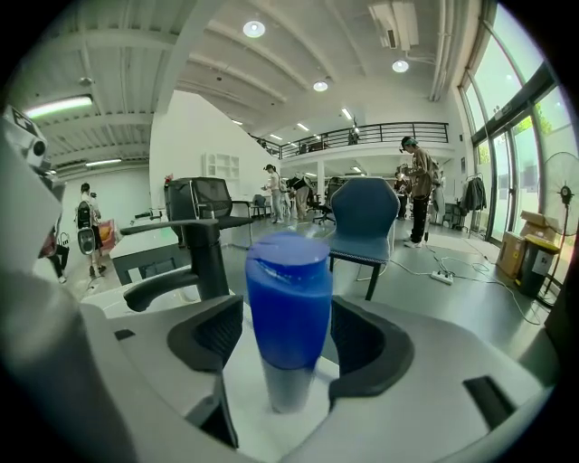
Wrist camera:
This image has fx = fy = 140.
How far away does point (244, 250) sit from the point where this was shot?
approx. 1.84 m
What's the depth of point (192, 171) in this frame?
approx. 2.61 m
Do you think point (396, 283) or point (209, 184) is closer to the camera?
point (396, 283)
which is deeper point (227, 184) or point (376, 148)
point (376, 148)
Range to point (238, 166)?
approx. 3.68 m
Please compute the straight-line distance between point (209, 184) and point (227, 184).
approx. 2.12 m
